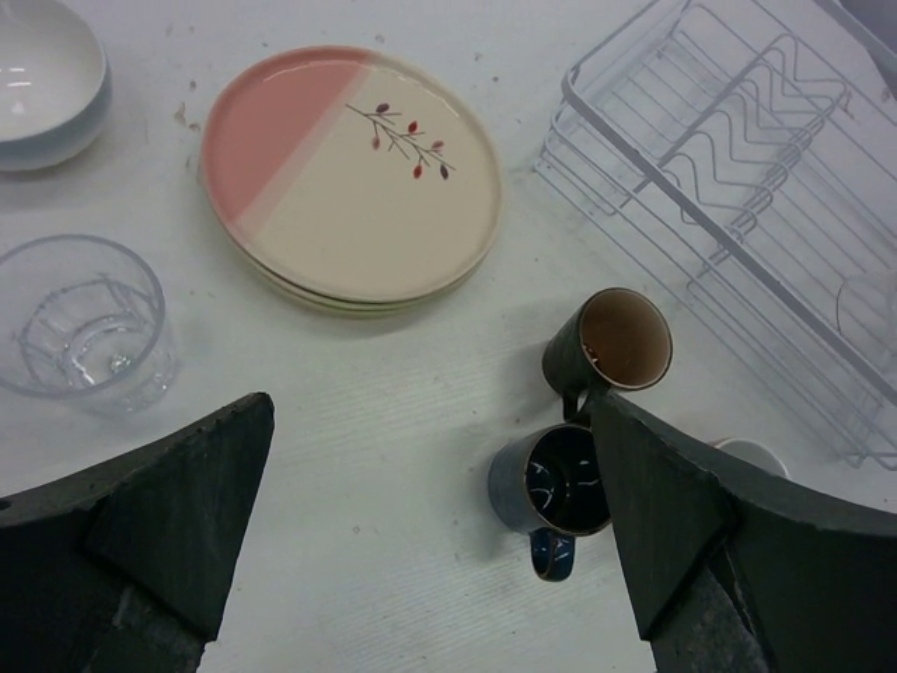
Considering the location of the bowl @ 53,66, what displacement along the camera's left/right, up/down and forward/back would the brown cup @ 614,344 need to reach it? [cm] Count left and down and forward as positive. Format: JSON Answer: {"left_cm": 35.8, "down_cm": -16.8, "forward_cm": -7.4}
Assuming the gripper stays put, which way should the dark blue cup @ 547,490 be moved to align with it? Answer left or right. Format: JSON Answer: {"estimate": "left"}
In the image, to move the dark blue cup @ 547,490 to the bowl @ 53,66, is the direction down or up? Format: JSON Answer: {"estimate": "up"}
